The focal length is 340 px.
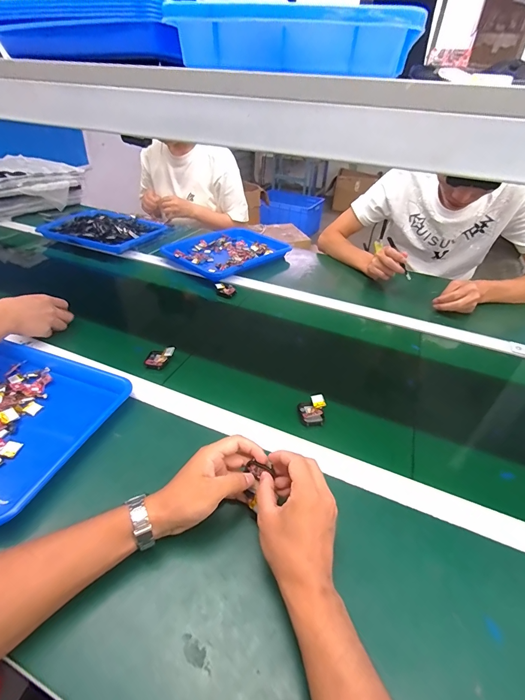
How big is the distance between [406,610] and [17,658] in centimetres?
35.8

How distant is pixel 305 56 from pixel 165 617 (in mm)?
530

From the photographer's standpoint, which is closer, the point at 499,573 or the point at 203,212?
the point at 499,573

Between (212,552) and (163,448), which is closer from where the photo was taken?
(212,552)

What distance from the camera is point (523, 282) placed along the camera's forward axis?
81.6cm

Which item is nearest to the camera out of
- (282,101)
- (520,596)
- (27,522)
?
(282,101)

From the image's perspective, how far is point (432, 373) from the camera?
1.036 meters

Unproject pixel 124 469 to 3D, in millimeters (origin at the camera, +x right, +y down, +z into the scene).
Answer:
(-180, 155, 440)

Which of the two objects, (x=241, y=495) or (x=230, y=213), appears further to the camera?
(x=230, y=213)

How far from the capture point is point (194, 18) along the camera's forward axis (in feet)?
0.932

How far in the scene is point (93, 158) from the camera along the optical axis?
2.210m

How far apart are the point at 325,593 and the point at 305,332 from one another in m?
1.152

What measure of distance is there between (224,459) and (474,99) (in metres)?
0.391

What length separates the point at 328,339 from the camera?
136.0cm

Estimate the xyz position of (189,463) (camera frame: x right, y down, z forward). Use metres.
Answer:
(-0.082, 0.127, 0.379)

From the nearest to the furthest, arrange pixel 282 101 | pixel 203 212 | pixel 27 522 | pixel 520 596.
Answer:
1. pixel 282 101
2. pixel 520 596
3. pixel 27 522
4. pixel 203 212

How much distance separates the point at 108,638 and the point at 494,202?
1.120 meters

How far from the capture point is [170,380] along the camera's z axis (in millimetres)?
588

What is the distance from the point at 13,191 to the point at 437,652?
1.460m

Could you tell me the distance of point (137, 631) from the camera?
317 mm

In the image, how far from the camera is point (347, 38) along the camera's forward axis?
27.2 cm

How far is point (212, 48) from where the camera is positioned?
0.303 m

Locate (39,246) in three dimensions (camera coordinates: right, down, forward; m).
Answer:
(-0.791, -0.366, 1.201)
